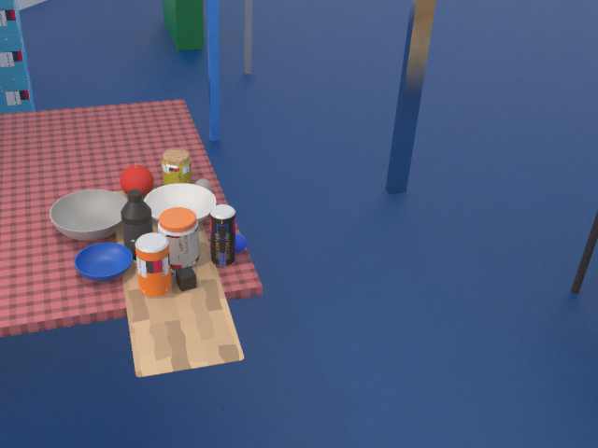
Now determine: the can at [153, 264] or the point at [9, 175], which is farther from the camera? the point at [9, 175]
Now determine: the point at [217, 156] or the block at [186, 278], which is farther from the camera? the point at [217, 156]
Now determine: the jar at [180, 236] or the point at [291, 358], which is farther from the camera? the point at [291, 358]
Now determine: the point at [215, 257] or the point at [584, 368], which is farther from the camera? the point at [584, 368]
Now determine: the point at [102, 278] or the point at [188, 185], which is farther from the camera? the point at [188, 185]
